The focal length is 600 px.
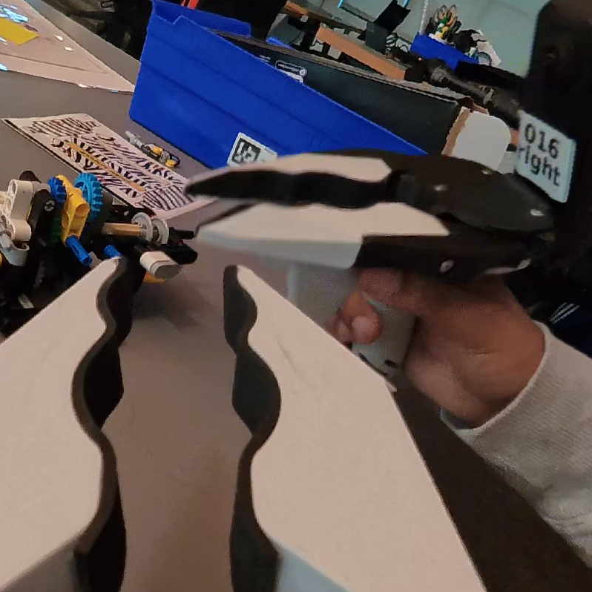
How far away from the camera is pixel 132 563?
7.23 inches

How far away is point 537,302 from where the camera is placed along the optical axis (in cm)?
234.4

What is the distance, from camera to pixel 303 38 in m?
4.53

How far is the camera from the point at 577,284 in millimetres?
2131

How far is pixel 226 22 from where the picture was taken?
25.74 inches

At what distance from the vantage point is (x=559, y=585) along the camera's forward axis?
0.233 feet

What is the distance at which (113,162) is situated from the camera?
45.6cm

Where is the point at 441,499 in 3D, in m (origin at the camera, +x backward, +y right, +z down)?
(-0.079, 0.017, 0.026)

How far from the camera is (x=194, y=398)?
0.27m

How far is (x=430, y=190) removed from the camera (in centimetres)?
29.0

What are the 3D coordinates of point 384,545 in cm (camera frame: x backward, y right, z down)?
(-7.2, 1.0, 3.0)
